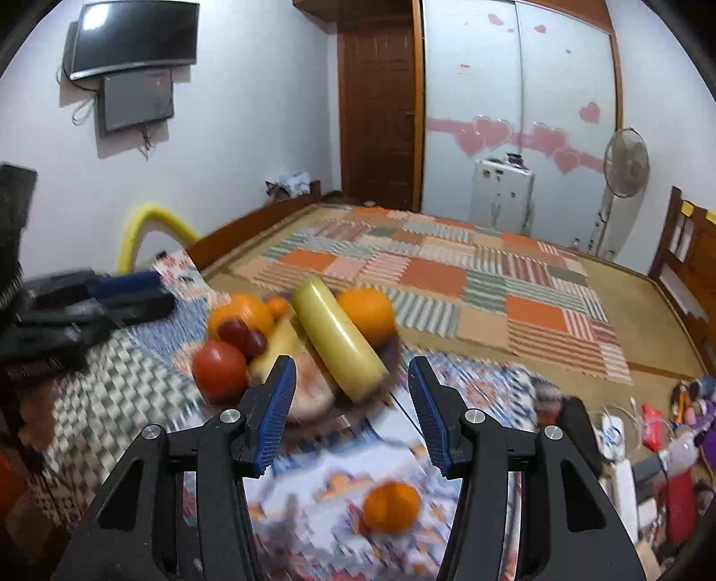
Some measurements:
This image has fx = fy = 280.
- To put the long pale-yellow cylinder-shaped fruit at 356,368 on the opposite side of the small dark red fruit at 232,331 in the camera's view, should it be moved left or right?
- left
- If this photo were rotated 180 degrees, which side would the small dark red fruit at 232,331 be on, left or right?
- right
- A hand reaching in from which edge of the photo is more likely to knock the patterned cloth at 520,295, left or right?
- right
